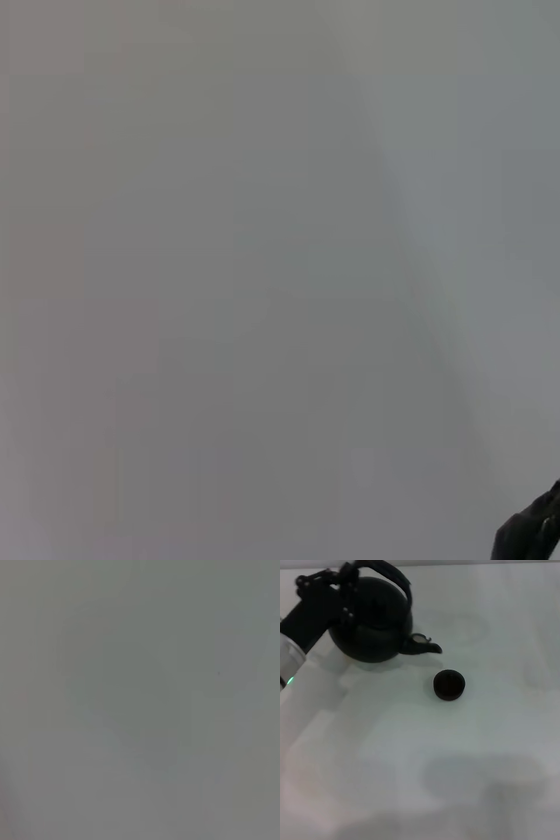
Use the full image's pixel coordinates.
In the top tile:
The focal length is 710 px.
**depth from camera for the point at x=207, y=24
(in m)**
0.377 m

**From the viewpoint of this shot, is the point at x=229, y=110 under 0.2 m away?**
no

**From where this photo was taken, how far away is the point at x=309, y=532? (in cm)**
35.2 cm

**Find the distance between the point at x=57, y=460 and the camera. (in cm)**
30.9 cm

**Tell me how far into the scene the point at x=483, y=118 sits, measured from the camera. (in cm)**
42.7 cm

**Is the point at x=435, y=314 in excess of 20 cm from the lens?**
yes

